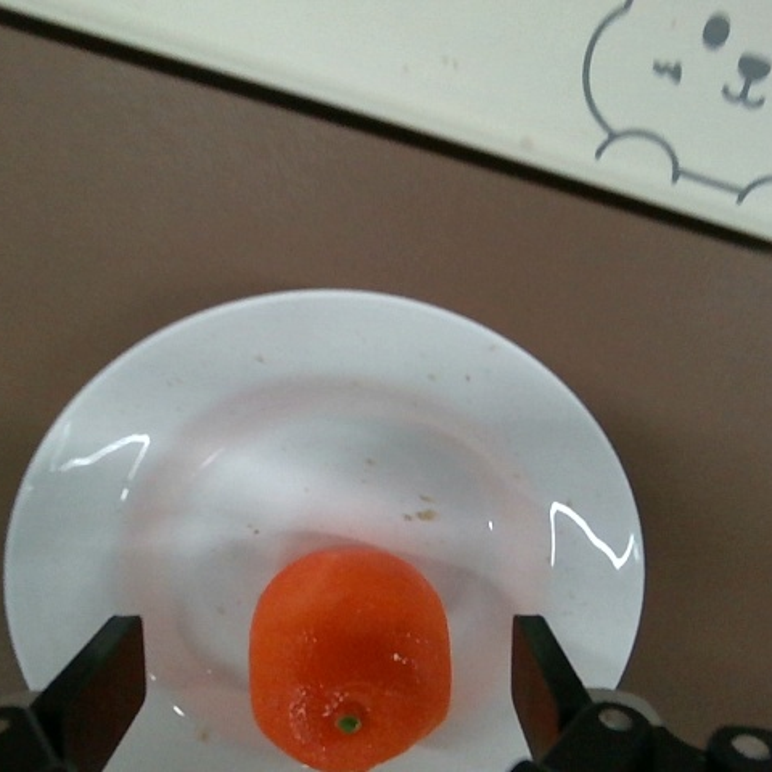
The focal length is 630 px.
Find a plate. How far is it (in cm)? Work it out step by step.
Location: (332, 370)
Endpoints: (8, 531), (640, 531)
Apparent span = 640 − 8 = 632 px
Physical span ≈ 21.7 cm
Depth = focal length × physical span / apparent span = 630 × 21.7 / 632 = 21.6 cm
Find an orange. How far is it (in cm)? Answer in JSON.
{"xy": [349, 681], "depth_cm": 19.2}
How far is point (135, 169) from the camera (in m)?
0.216
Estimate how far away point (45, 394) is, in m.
0.233
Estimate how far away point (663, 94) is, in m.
0.208
